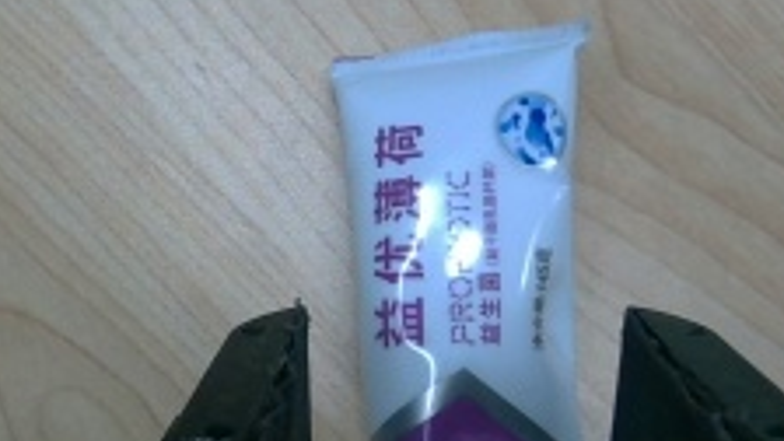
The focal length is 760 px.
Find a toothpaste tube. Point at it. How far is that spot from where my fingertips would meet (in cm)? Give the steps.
Where the fingertips would meet: pixel (461, 362), depth ≈ 11.2 cm
Toothpaste tube: pixel (474, 407), depth ≈ 11.5 cm
Forward = object depth - fingertip depth = 11.5 - 11.2 = 0.3 cm
Right of the fingertips ≈ 0.2 cm
Down from the fingertips ≈ 0.7 cm
Distance = sqrt(forward^2 + right^2 + down^2) = sqrt(0.3^2 + 0.2^2 + 0.7^2) = 0.8 cm
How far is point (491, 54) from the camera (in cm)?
12.9
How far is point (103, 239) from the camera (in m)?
0.14
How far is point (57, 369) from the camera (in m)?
0.13
